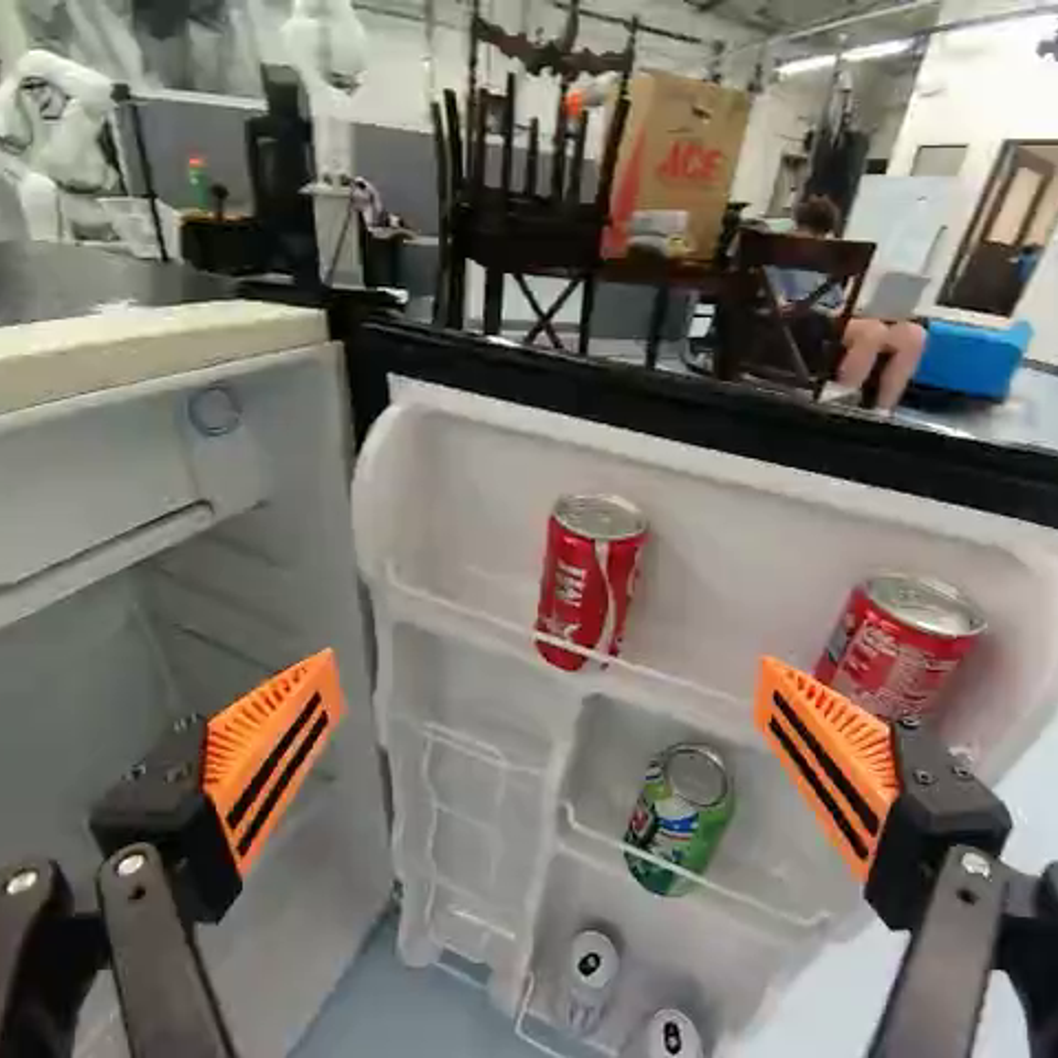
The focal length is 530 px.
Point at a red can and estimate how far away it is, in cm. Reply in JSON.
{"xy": [589, 578], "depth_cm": 29.5}
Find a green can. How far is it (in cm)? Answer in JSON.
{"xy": [682, 818], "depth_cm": 36.4}
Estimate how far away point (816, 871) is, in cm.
37.8
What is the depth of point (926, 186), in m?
5.883
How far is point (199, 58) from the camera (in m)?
2.906
